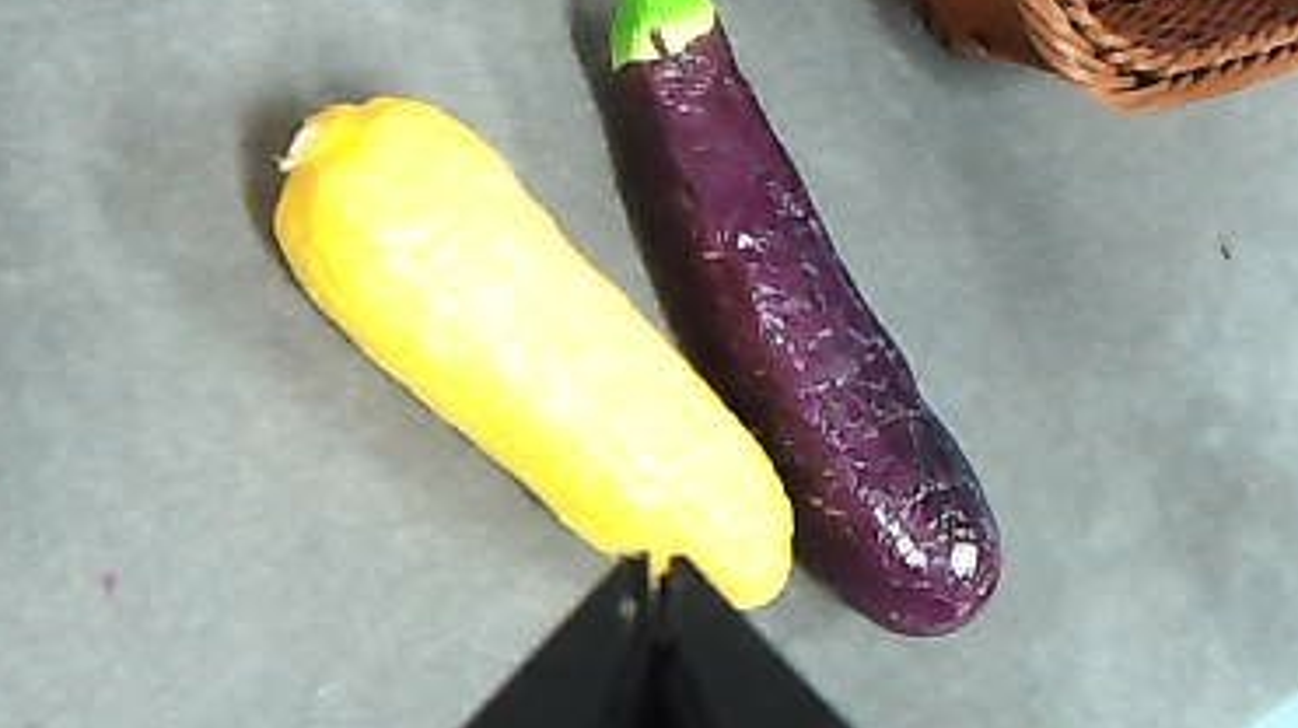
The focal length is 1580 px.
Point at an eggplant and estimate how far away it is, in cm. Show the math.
Position in the image: (771, 313)
Edges: (614, 19), (949, 629)
Size in the image = √((949 - 614)² + (629 - 19)²) = 696 px
True size ≈ 15.3 cm
Distance = focal length · true size / size in the image = 1580 · 15.3 / 696 = 34.7 cm
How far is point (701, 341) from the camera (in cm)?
34.9
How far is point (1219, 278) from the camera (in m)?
0.48
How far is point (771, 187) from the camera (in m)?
0.34
